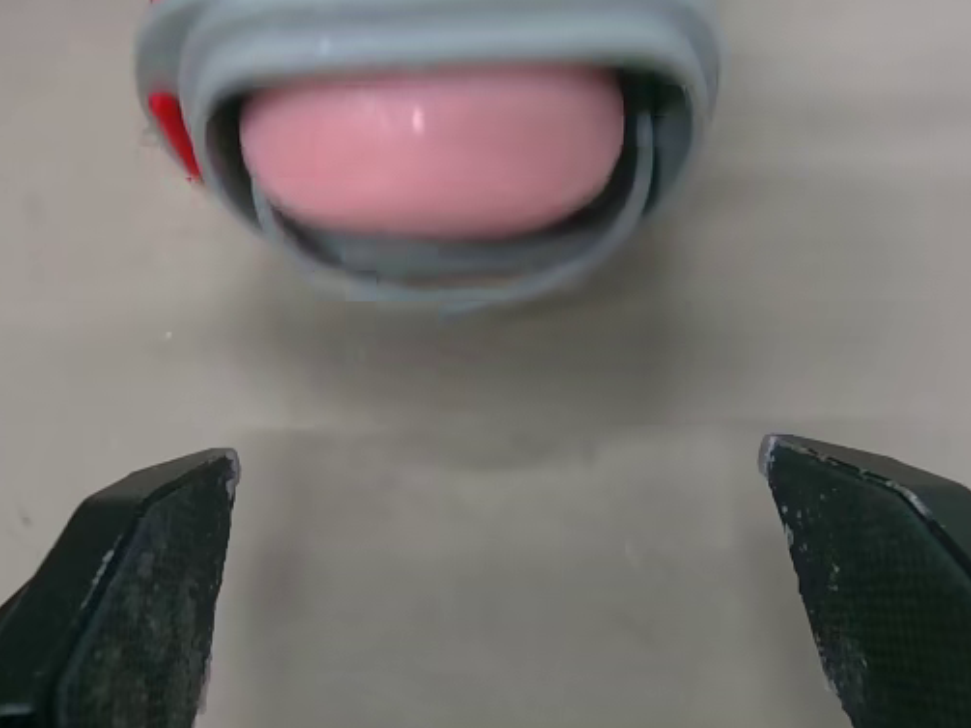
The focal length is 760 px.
The pink soap bar seen at (452,153) — real length? Answer in a sentence.
In the real world, the longest dimension of the pink soap bar seen at (452,153) is about 4.1 cm.

How broad is the pink soap bar seen at (452,153)? Answer in a sentence.
The breadth of the pink soap bar seen at (452,153) is about 1.7 cm.

